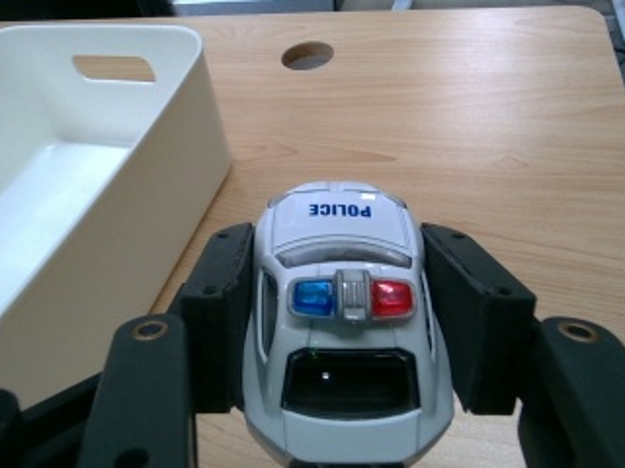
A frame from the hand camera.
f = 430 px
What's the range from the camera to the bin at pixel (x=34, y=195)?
32.0 centimeters
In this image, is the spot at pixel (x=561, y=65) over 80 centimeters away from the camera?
no
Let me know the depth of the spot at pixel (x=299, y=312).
7.6 centimeters
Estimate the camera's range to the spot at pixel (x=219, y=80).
39.1 centimeters
